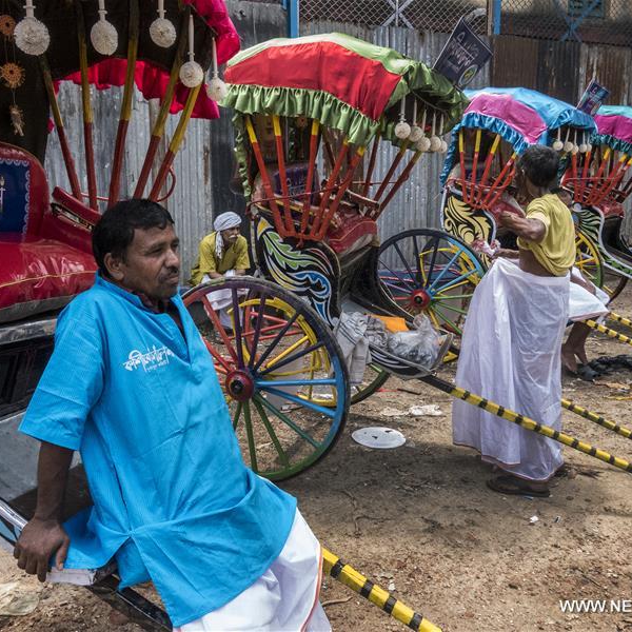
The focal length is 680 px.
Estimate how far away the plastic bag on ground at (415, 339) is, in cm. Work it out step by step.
Opposite edges: (386, 334), (439, 356)
Physical size ≈ 31.6 cm
Size in pixels = √((439 - 386)² + (356 - 334)²) = 57 px
Distance from the camera = focal length · physical size / size in pixels = 680 · 31.6 / 57 = 377.0 cm
